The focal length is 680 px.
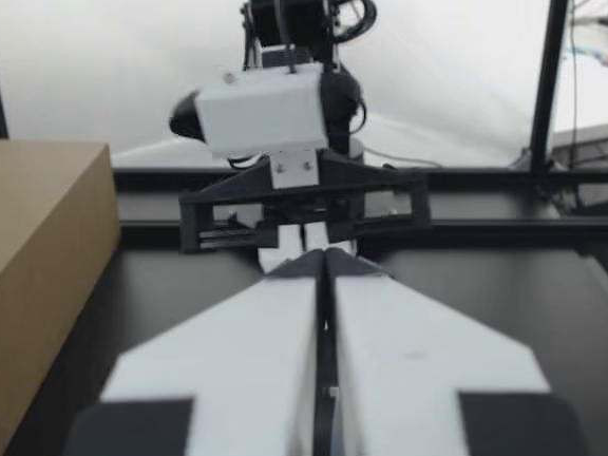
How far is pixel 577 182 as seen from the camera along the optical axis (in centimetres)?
91.3

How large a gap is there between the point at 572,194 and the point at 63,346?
68.1cm

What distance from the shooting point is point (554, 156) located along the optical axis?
98.8 centimetres

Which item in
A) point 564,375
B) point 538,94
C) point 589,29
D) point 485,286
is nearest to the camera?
point 564,375

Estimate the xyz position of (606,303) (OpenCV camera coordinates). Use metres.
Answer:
(0.298, 0.075, 0.651)

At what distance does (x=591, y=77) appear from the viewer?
1340mm

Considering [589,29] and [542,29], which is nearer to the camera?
[542,29]

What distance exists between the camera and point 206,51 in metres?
0.98

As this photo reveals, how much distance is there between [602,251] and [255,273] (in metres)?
0.41

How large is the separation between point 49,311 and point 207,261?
0.20m

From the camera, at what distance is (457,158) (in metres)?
0.98

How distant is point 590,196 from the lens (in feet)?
3.04

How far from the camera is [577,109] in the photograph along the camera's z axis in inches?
45.84

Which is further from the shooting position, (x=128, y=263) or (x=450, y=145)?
(x=450, y=145)

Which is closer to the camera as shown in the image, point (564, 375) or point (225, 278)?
point (564, 375)

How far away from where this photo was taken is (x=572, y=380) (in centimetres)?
55.1

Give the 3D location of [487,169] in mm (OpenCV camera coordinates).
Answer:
(252, -81, 918)

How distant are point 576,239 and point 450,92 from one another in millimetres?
328

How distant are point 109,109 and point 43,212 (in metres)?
0.43

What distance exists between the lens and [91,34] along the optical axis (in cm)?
91.1

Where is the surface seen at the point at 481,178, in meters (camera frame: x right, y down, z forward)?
(0.242, -0.067, 0.909)

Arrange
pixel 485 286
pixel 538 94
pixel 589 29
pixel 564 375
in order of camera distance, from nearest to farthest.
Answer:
pixel 564 375 < pixel 485 286 < pixel 538 94 < pixel 589 29

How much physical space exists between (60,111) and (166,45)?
17.0 centimetres
